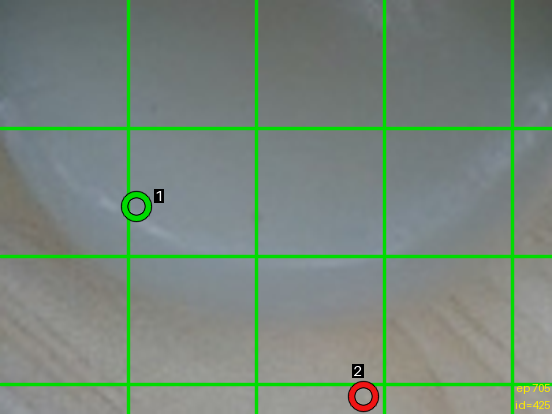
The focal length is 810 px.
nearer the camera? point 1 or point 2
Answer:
Point 1.
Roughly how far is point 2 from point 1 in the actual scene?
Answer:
4.6 centimeters.
